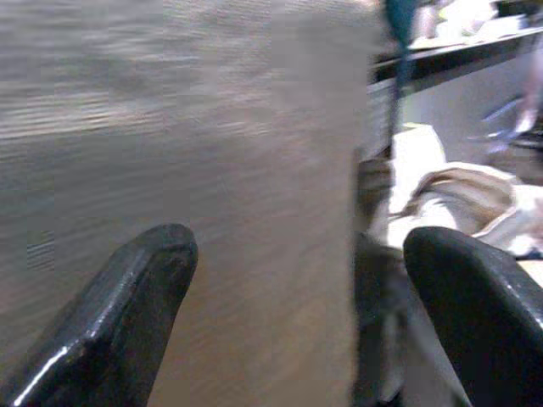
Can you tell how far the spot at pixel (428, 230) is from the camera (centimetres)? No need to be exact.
9 cm
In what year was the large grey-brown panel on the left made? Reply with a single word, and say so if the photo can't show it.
Unknown
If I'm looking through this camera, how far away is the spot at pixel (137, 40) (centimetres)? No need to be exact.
11 cm
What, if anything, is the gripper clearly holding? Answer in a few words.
Nothing that can be clearly seen
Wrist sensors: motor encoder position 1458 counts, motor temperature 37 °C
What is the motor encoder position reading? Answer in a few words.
1458 counts
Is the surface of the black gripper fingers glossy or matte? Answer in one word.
Glossy
